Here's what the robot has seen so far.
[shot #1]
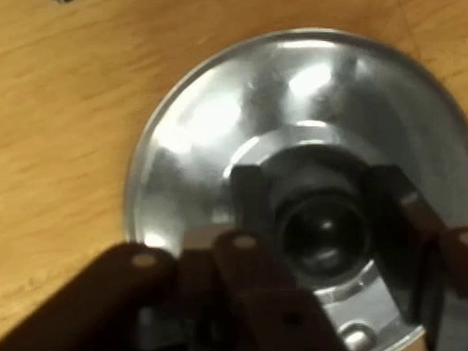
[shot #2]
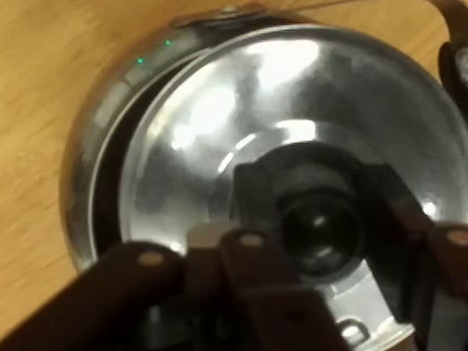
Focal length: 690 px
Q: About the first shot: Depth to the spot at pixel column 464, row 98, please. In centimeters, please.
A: 18.1 cm
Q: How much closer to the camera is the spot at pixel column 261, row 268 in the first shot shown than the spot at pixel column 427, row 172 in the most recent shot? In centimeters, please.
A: 6.0 cm
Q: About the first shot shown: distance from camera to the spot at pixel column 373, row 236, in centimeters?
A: 16.3 cm
